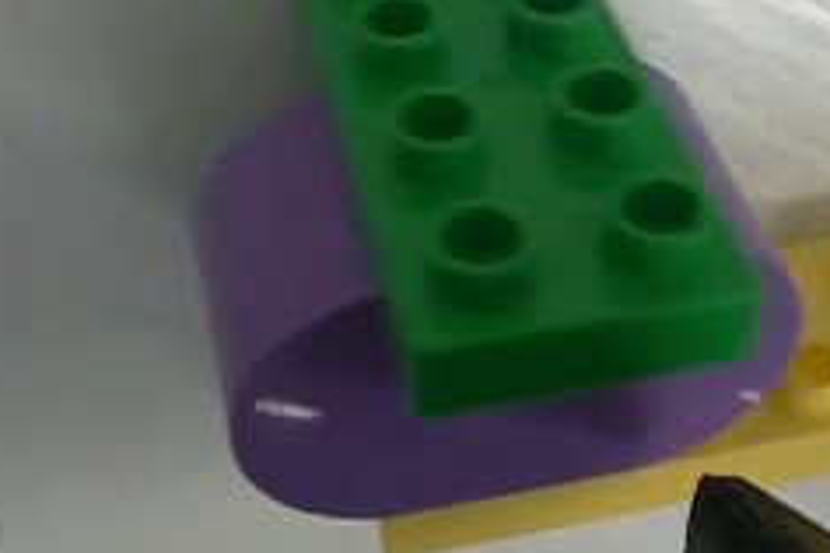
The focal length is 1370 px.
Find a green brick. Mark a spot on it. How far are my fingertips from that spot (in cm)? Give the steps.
Where the fingertips would meet: at (323, 501), depth ≈ 14.9 cm
Green brick: at (558, 253), depth ≈ 12.1 cm
Ahead = object depth - fingertip depth = 12.1 - 14.9 = -2.8 cm
Right of the fingertips ≈ 2.2 cm
Down from the fingertips ≈ -2.5 cm
Distance = sqrt(ahead^2 + right^2 + down^2) = sqrt((-2.8)^2 + 2.2^2 + (-2.5)^2) = 4.4 cm
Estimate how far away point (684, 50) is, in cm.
17.6
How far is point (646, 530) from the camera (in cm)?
21.5
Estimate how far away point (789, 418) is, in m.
0.170
